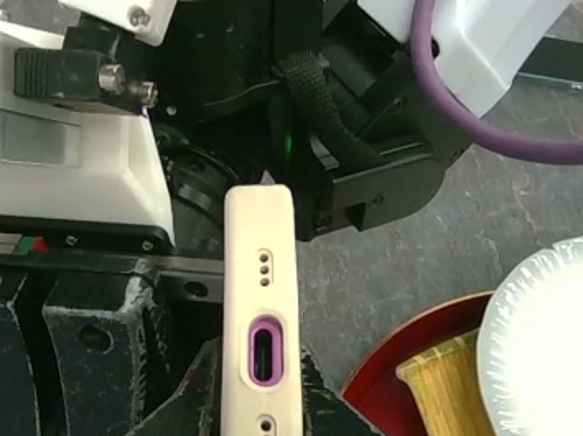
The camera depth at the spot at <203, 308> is 16.1 cm.
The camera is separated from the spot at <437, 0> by 23.6 cm.
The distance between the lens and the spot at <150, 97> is 13.1 cm.
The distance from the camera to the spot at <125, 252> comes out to 15.9 cm.
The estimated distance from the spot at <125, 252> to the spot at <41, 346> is 3.0 cm.
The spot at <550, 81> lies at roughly 62.1 cm from the camera.
